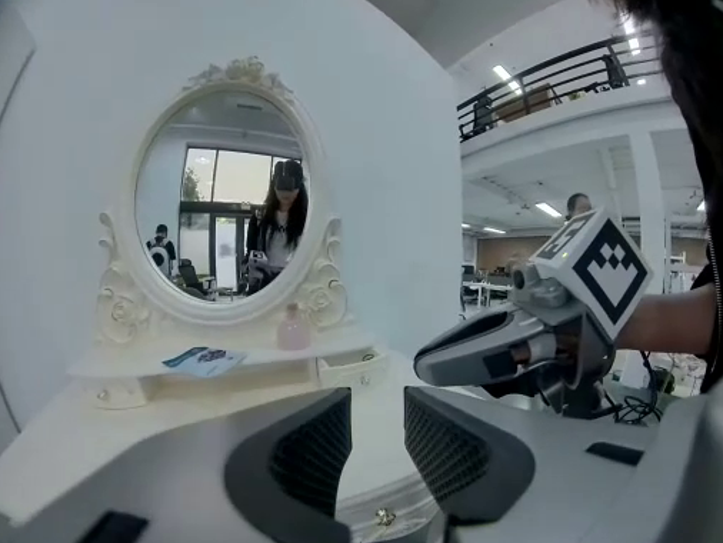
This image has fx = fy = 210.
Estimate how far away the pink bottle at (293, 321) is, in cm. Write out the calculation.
Real size ≈ 10.4 cm
Edge pixels: (293, 303), (293, 349)
Size in the image = 349 - 303 = 46 px
Distance from the camera = focal length · real size / size in the image = 210 · 10.4 / 46 = 47.5 cm
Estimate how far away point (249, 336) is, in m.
0.478
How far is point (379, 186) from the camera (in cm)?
68.4
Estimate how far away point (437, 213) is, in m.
0.850
